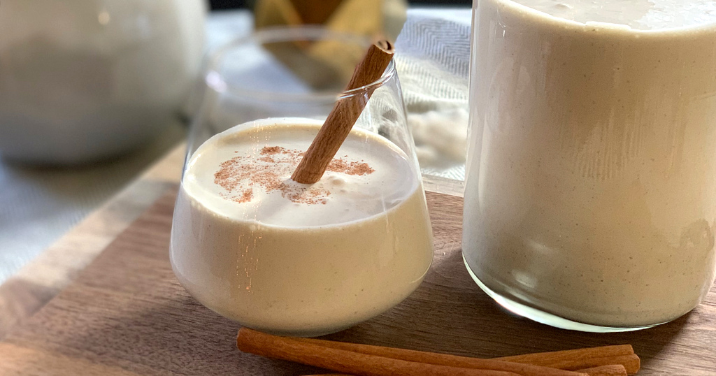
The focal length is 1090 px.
From the look of it, the stemless glass at (292, 221) is 12.6 inches from the camera.
Pixel (617, 243) lies at roughly 13.2 inches from the camera.
In camera coordinates, pixel (686, 70) has a depth of 12.2 inches.
Seen from the camera, pixel (707, 204) lies at a depth of 13.2 inches.
Pixel (447, 309) has a depth from the camera of 14.7 inches.
As the crow flies, pixel (707, 204) to the stemless glass at (292, 221) is 5.0 inches.
